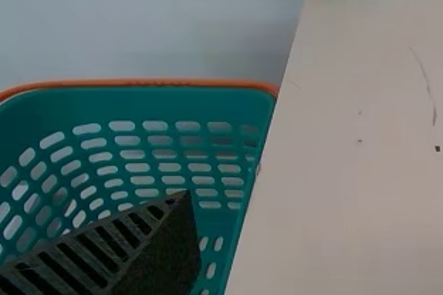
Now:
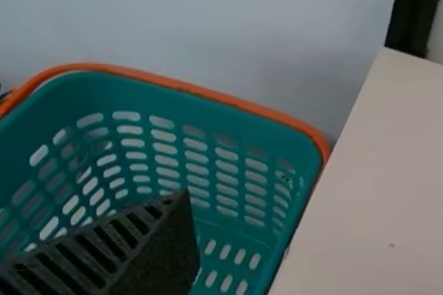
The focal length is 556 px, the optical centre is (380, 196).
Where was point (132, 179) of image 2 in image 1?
[111, 197]
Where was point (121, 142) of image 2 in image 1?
[89, 159]
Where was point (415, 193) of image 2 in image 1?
[369, 96]
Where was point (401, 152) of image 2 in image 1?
[347, 68]
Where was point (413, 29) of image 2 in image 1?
out of view
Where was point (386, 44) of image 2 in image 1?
out of view
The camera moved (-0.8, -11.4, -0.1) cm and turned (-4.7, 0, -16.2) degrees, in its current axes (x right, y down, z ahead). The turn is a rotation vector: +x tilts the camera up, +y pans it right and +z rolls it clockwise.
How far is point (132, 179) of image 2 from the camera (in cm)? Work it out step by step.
Match in image 1: (111, 197)
Lens distortion: small
Corrected for the turn = (111, 197) rotated by (4.7, 0, 16.2) degrees = (126, 76)
Shift in y = 76 - 179 = -103 px
Pixels from centre = 76 - 196 = -120 px
Depth = (focal length · move down - pixels from centre · move ahead) / shift = (556 · (-11.4) - (-120) · (-0.1)) / (-103) = (-6338.4 - 12) / (-103) = -6350.4 / (-103) = 61.7 cm
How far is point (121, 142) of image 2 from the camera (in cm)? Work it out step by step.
Match in image 1: (89, 159)
Lens distortion: small
Corrected for the turn = (89, 159) rotated by (4.7, 0, 16.2) degrees = (113, 32)
Shift in y = 32 - 142 = -110 px
Pixels from centre = 32 - 196 = -164 px
Depth = (focal length · move down - pixels from centre · move ahead) / shift = (556 · (-11.4) - (-164) · (-0.1)) / (-110) = (-6338.4 - 16.4) / (-110) = -6354.8 / (-110) = 57.8 cm
